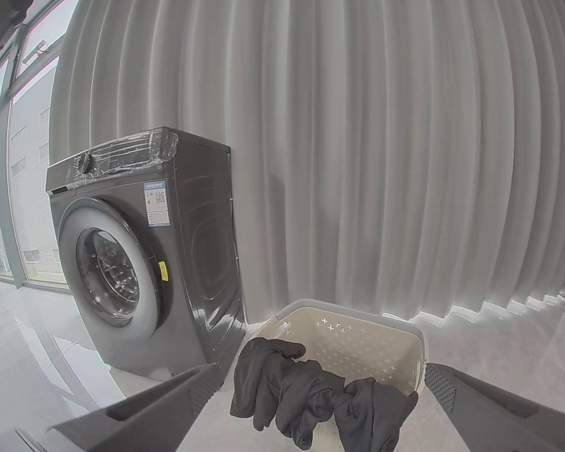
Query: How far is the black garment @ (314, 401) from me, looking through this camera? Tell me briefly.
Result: Depth: 33 cm.
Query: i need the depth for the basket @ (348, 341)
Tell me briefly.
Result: About 57 cm.
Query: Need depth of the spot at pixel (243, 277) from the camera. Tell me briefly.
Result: Depth: 100 cm.
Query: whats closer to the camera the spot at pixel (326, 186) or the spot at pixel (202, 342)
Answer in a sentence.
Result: The spot at pixel (202, 342) sits closer.
